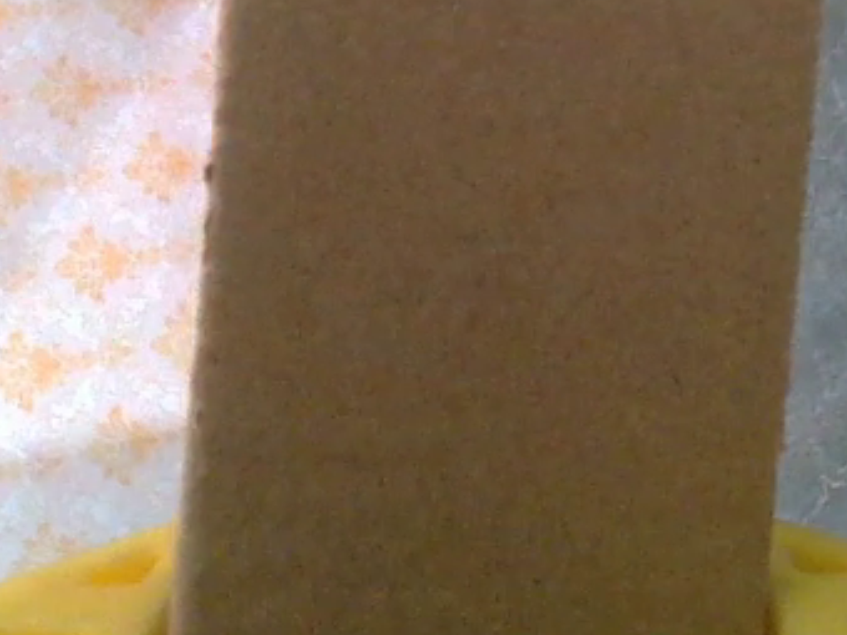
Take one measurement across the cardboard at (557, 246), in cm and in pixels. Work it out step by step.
Actual size ≈ 4.1 cm
Edges: (210, 219), (796, 266)
Apparent size = √((796 − 210)² + (266 − 219)²) = 588 px
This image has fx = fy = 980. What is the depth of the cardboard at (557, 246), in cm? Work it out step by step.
Distance from the camera = focal length × actual size ÷ apparent size = 980 × 4.1 ÷ 588 = 6.8 cm
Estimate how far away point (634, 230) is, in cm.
6.7
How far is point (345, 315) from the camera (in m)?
0.065
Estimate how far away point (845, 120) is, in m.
0.335
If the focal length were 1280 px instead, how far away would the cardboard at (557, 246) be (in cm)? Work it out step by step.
Distance from the camera = focal length × actual size ÷ apparent size = 1280 × 4.1 ÷ 588 = 8.9 cm
